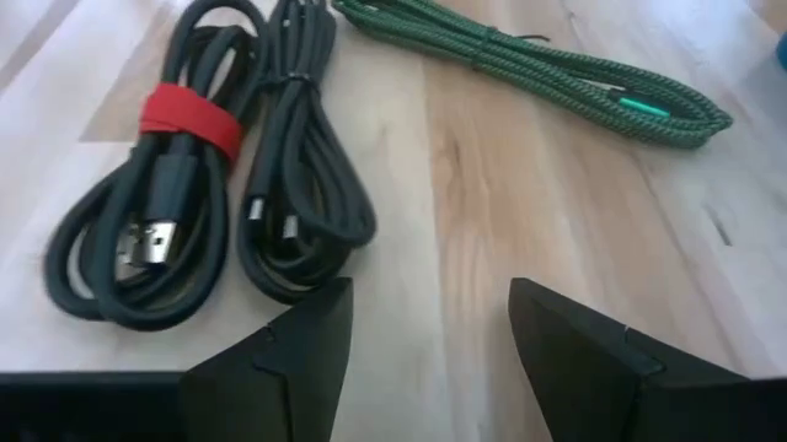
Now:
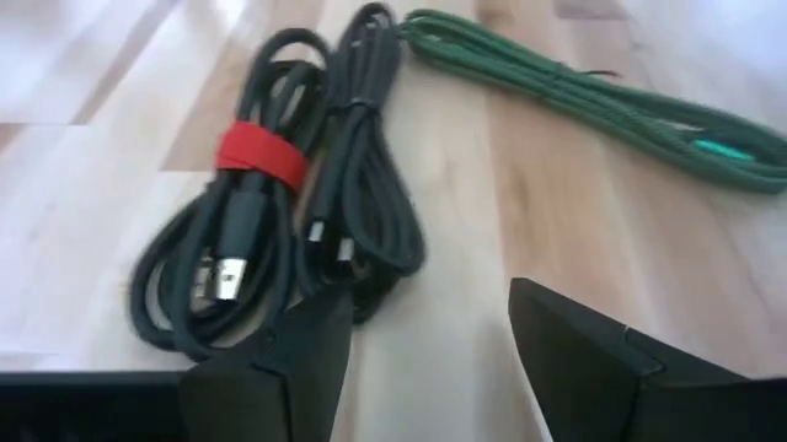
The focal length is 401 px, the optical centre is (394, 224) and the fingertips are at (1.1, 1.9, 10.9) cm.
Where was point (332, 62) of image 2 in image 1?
[264, 31]
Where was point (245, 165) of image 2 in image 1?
[172, 127]
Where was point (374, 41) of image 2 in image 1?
[306, 18]
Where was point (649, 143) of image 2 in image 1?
[577, 103]
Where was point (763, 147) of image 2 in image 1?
[679, 103]
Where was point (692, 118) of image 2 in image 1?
[616, 77]
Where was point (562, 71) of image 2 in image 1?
[494, 36]
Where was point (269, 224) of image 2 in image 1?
[201, 185]
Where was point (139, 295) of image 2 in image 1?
[57, 266]
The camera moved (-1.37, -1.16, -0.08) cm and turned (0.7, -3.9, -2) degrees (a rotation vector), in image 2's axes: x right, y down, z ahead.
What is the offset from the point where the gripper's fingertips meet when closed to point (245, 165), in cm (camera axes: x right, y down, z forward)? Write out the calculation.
In image 1: (172, 127)
Lens distortion: small
Corrected for the turn = (172, 127) rotated by (-0.7, 3.9, 2) degrees = (210, 128)
Shift in y = 128 - 165 = -37 px
Pixels from centre = 128 - 224 = -96 px
Depth = (focal length × move down - pixels from centre × move ahead) / shift = (401 × (-1.16) - (-96) × (-0.08)) / (-37) = (-465.16 - 7.68) / (-37) = -472.84 / (-37) = 12.8 cm
Right of the camera = (x - centre x) × depth / focal length = (245 - 394) × 12.8 / 401 = -4.8 cm
Down from the camera = (y - centre y) × depth / focal length = (165 - 224) × 12.8 / 401 = -1.9 cm
From the fingertips = (right, down, depth) - fingertips = (-4.8, -1.9, 12.8) - (1.1, 1.9, 10.9) = (-5.9, -3.8, 1.9) cm
Would closing now pinch that exact spot? no
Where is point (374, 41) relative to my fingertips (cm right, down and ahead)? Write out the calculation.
In image 1: (306, 18)
Lens distortion: small
Corrected for the turn = (306, 18) rotated by (-0.7, 3.9, 2) degrees = (342, 24)
Shift in x = 342 - 374 = -32 px
Pixels from centre = 342 - 394 = -52 px
Depth = (focal length × move right - pixels from centre × move ahead) / shift = (401 × (-1.37) - (-52) × (-0.08)) / (-32) = (-549.37 - 4.16) / (-32) = -553.53 / (-32) = 17.3 cm
Right of the camera = (x - centre x) × depth / focal length = (374 - 394) × 17.3 / 401 = -0.9 cm
Down from the camera = (y - centre y) × depth / focal length = (41 - 224) × 17.3 / 401 = -7.9 cm
From the fingertips = (right, down, depth) - fingertips = (-0.9, -7.9, 17.3) - (1.1, 1.9, 10.9) = (-2.0, -9.8, 6.4) cm
Would closing now pinch that exact spot? no
